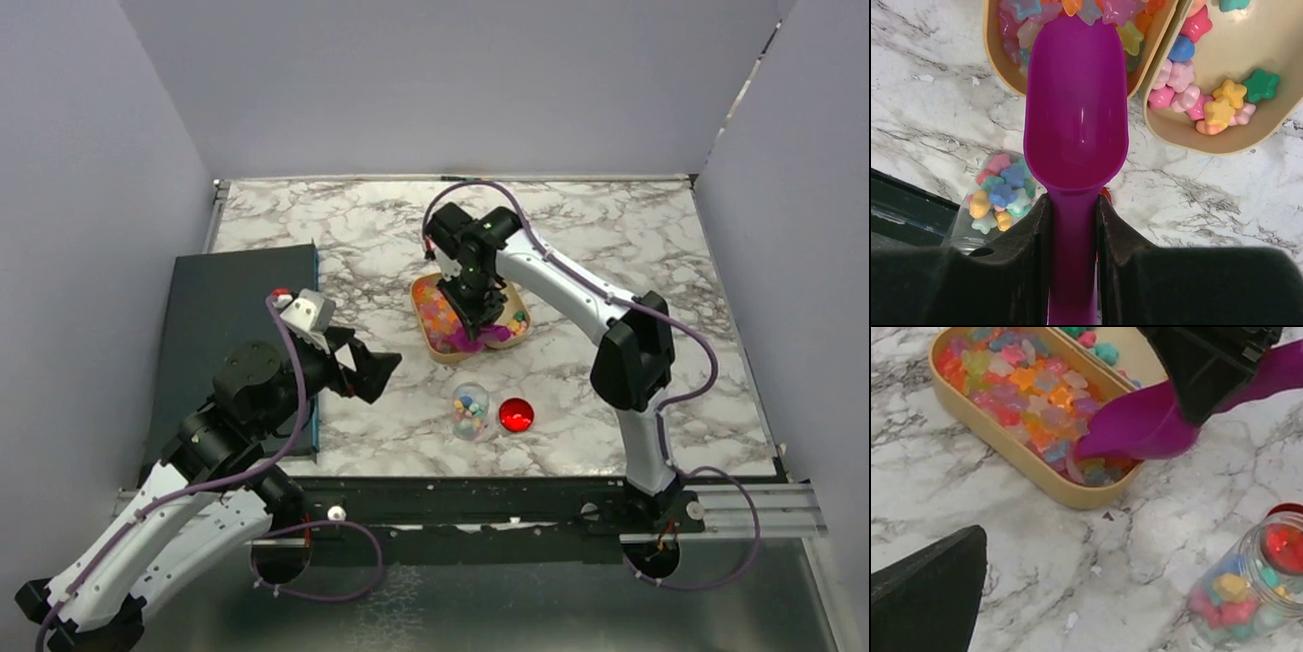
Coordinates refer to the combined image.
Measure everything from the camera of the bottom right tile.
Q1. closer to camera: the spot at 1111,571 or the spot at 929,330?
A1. The spot at 1111,571

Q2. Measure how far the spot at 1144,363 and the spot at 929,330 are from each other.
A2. Roughly 19.3 centimetres

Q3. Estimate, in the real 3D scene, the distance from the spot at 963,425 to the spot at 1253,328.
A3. Roughly 26.9 centimetres

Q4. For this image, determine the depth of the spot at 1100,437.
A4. Roughly 42.2 centimetres

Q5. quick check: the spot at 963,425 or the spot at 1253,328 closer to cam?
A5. The spot at 1253,328

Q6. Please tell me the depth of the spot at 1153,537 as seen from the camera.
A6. Roughly 44.3 centimetres

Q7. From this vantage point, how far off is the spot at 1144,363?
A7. Roughly 51.4 centimetres

